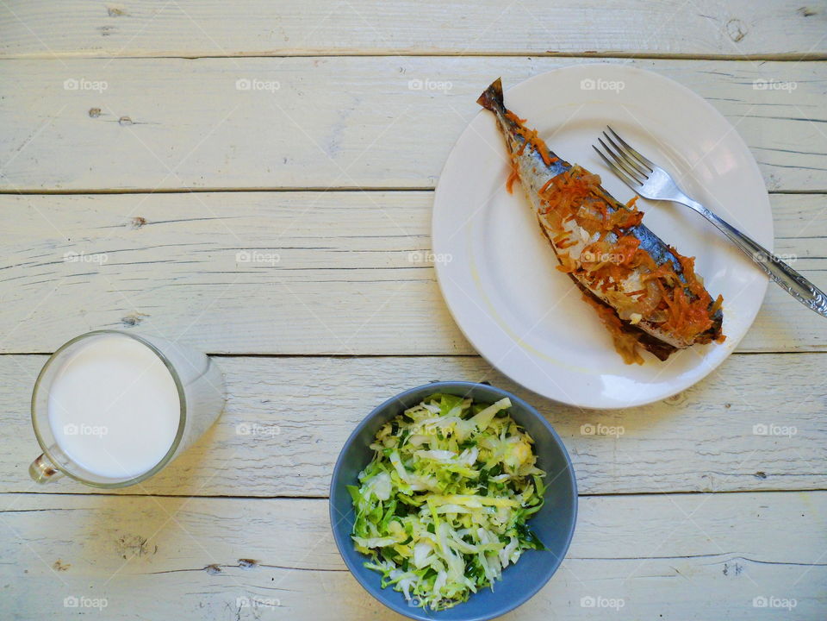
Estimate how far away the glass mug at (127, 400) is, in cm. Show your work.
Endpoints: (30, 404), (225, 404)
True span ~ 11.8 cm
Span in the image = 225 - 30 = 195 px
Focal length ~ 730 px
Depth = focal length * true span / span in the image = 730 * 11.8 / 195 = 44.2 cm
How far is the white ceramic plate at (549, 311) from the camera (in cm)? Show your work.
Endpoints: (429, 232), (773, 232)
True span ~ 23.9 cm
Span in the image = 773 - 429 = 344 px
Depth = focal length * true span / span in the image = 730 * 23.9 / 344 = 50.7 cm
